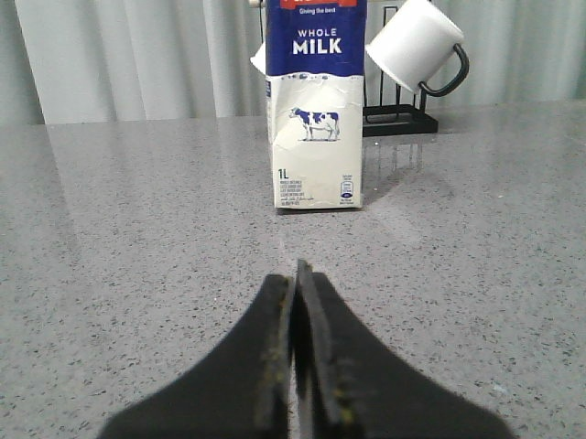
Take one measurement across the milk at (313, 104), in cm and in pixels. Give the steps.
Physical size ≈ 7.2 cm
Endpoints: (267, 104), (362, 104)
Size in the image = 362 - 267 = 95 px
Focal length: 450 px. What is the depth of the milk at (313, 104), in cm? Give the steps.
Depth = focal length × physical size / size in the image = 450 × 7.2 / 95 = 34.1 cm
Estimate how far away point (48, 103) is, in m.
0.76
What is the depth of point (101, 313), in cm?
26.6
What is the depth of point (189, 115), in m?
0.78
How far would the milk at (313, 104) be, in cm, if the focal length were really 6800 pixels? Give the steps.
Depth = focal length × physical size / size in the image = 6800 × 7.2 / 95 = 515.4 cm
